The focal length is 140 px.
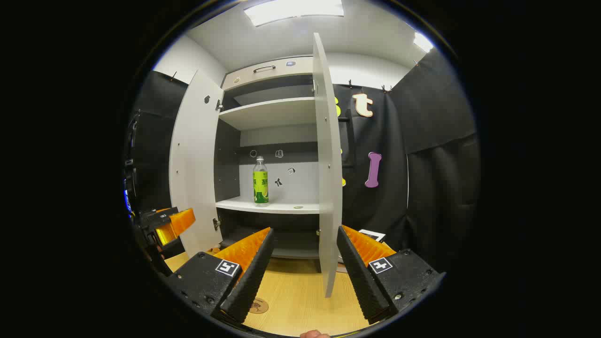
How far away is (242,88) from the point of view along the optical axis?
1.853ft

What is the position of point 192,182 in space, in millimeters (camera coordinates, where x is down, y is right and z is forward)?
(12, -457, 460)

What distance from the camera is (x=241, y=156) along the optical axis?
0.856m

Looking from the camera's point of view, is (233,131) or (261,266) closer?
(261,266)

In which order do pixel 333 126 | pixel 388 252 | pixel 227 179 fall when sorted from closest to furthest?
pixel 388 252 → pixel 333 126 → pixel 227 179

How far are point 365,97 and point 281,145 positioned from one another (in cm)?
89.5

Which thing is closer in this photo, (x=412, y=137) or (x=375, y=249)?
(x=375, y=249)

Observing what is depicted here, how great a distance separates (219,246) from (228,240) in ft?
0.243

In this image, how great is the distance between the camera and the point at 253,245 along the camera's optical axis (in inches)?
4.30

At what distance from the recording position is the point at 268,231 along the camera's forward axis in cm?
14.3

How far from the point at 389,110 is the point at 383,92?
25.2cm

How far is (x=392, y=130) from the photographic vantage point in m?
0.902

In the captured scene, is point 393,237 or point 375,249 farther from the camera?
point 393,237

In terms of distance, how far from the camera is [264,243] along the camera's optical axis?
0.114 meters

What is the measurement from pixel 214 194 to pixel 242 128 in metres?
0.490

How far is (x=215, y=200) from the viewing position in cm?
61.9

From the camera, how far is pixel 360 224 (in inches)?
38.39

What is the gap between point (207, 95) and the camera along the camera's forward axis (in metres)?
0.445

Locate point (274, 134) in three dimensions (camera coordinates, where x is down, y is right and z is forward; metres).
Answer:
(-0.319, -0.162, 0.822)

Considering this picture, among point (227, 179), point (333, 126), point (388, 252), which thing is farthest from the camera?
point (227, 179)

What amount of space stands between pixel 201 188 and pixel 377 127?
1243mm

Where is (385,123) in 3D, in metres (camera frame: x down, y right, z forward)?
(-0.532, 0.697, 0.906)

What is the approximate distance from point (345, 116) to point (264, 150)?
67.4cm
